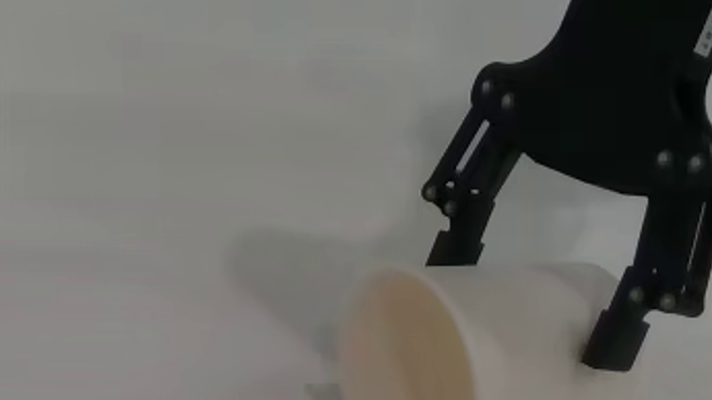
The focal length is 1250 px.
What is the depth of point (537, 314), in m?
0.386
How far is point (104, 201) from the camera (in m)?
0.547
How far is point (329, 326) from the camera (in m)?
0.479
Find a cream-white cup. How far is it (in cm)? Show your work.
Position in the image: (463, 372)
Endpoints: (341, 383), (632, 375)
Span in pixels = √((632 − 341)² + (383 − 375)²) = 291 px
Physical span ≈ 9.4 cm
Distance from the camera = focal length × physical span / span in pixels = 1250 × 9.4 / 291 = 40.4 cm
